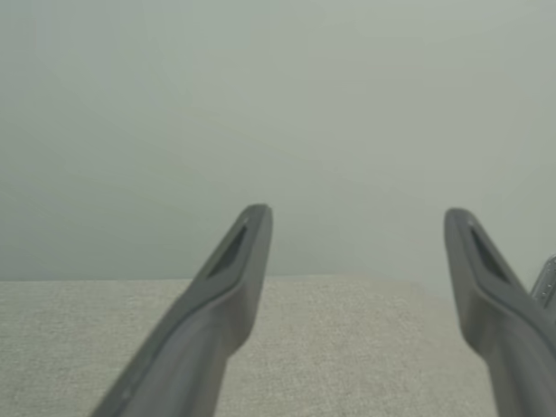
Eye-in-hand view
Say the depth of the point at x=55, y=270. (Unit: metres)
0.635 metres
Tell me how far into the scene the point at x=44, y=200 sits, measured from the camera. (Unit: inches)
23.2 inches
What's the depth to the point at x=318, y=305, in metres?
0.375 metres
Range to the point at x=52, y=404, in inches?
10.5 inches
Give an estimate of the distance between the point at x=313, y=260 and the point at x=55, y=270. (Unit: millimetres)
341 millimetres
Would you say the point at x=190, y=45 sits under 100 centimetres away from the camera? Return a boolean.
true
